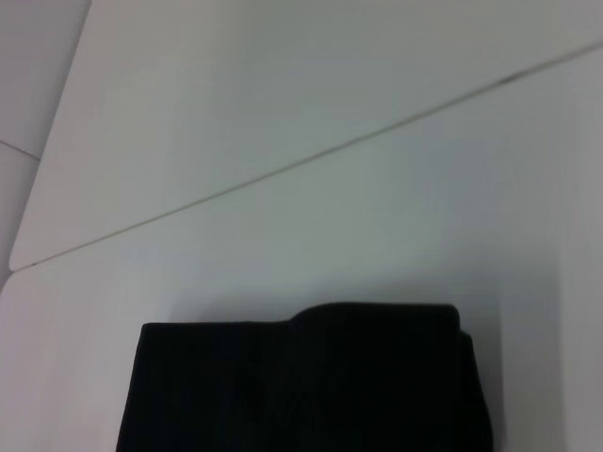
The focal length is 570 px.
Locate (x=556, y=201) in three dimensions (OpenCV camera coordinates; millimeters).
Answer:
(121, -12, 279)

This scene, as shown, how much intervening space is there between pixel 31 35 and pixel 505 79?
807mm

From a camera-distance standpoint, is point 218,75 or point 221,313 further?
point 218,75

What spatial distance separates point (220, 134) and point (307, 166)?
0.137m

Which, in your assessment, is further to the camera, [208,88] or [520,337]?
[208,88]

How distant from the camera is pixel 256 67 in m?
0.525

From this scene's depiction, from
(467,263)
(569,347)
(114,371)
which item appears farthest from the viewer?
(114,371)

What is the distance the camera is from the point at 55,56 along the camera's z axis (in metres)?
0.915

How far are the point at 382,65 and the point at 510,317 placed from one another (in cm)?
21.0

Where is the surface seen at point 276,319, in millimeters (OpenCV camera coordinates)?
(-21, 62, 381)

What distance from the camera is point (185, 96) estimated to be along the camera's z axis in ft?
1.978

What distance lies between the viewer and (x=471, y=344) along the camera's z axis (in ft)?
0.911

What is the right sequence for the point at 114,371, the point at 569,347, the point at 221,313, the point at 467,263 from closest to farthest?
the point at 569,347, the point at 467,263, the point at 221,313, the point at 114,371

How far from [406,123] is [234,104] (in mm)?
213

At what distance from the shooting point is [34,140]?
863 mm

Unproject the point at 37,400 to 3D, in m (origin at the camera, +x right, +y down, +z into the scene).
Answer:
(-0.267, 0.171, 0.570)

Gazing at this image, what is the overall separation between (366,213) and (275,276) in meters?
0.082

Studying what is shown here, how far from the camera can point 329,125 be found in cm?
42.1

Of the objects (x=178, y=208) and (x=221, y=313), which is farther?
(x=178, y=208)

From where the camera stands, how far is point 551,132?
29.5 centimetres

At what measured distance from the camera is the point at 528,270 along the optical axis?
0.275 metres

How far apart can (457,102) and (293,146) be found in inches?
5.50

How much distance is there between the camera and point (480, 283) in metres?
0.289
